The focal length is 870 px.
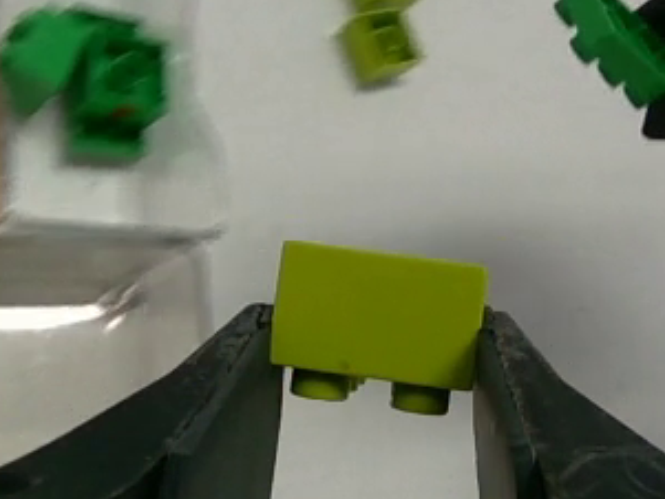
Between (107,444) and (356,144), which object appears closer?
(107,444)

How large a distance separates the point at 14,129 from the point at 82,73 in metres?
0.038

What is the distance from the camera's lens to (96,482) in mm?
77

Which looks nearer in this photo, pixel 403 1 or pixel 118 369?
pixel 118 369

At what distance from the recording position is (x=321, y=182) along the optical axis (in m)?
0.435

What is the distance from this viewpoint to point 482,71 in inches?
20.24

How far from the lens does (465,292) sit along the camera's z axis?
0.130 m

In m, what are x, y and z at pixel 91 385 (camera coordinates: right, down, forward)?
(-0.094, 0.054, 0.353)

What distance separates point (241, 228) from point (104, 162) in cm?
6.7

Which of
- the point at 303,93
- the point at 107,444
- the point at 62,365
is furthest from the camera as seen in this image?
the point at 303,93

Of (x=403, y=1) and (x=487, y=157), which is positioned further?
(x=487, y=157)

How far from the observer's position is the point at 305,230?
423 mm

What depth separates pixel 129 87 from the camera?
35.5 centimetres

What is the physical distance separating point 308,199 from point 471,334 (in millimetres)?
303

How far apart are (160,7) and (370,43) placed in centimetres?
10.7

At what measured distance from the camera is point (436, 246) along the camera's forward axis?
46.2cm

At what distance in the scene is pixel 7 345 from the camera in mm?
342

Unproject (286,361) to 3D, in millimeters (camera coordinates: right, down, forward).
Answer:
(-7, 17, 133)

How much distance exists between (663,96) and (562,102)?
0.300m

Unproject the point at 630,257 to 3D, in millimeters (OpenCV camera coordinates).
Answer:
(192, 5, 543)

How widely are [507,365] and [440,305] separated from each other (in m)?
0.021

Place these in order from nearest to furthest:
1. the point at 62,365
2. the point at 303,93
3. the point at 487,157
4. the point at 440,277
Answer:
1. the point at 440,277
2. the point at 62,365
3. the point at 303,93
4. the point at 487,157

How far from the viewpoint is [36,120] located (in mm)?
367
